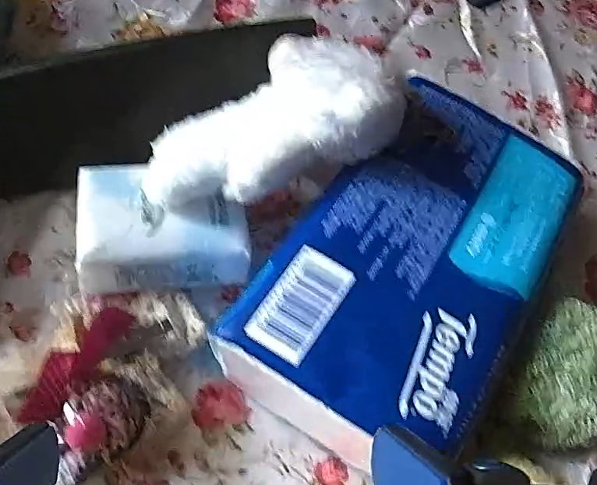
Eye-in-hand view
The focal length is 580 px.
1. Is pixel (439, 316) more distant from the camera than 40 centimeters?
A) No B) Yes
A)
